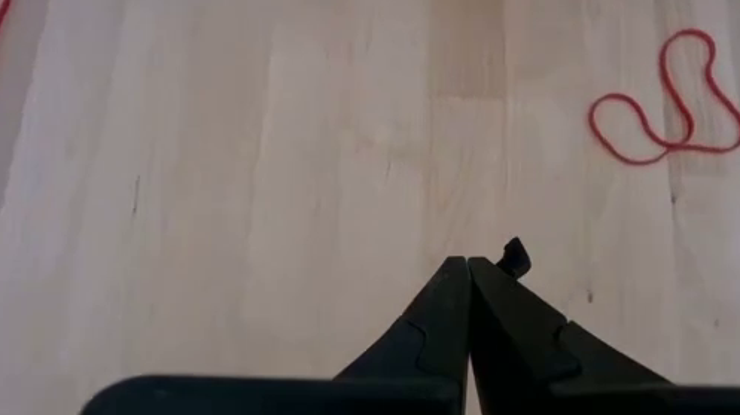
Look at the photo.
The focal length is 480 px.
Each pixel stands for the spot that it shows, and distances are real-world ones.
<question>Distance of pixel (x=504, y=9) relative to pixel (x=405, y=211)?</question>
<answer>14.1 centimetres</answer>
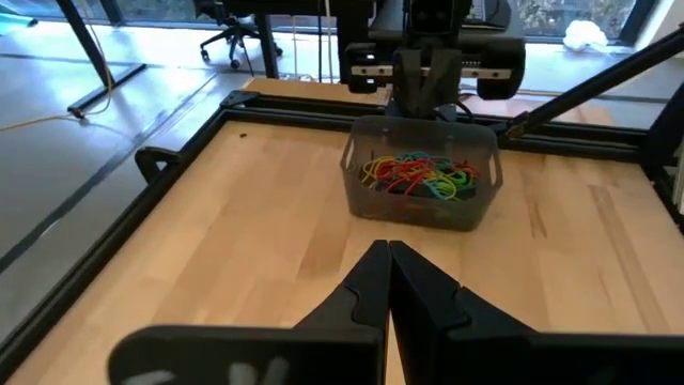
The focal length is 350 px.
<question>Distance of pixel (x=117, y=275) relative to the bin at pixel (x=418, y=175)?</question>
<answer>39.9 centimetres</answer>
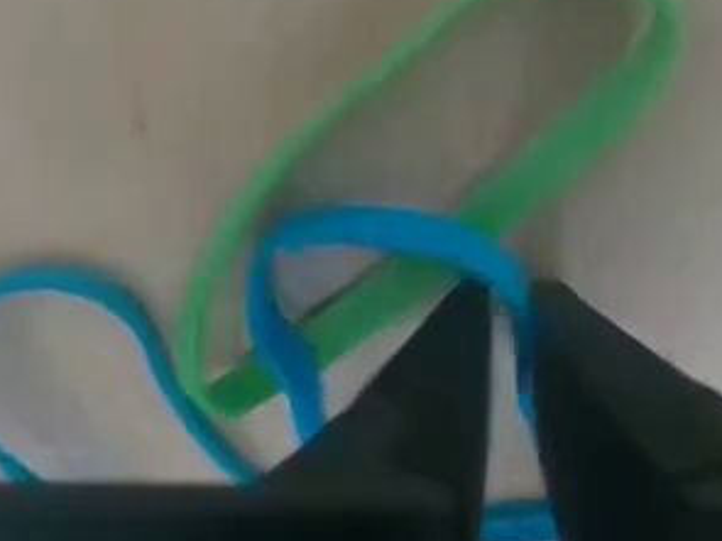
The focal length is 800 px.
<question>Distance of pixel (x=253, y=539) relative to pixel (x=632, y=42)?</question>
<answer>5.5 centimetres</answer>
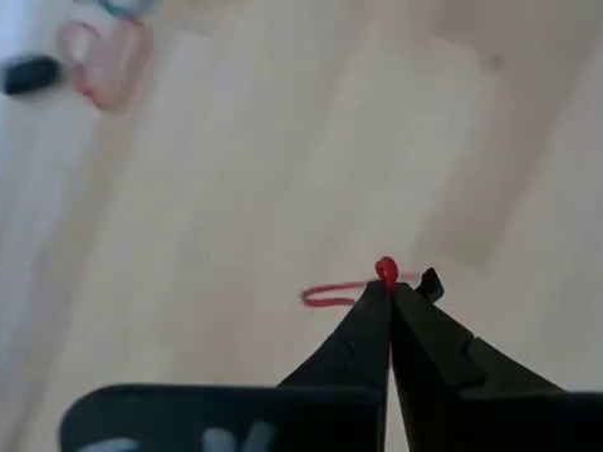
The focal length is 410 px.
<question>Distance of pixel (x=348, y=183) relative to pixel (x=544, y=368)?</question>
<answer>17.4 centimetres</answer>
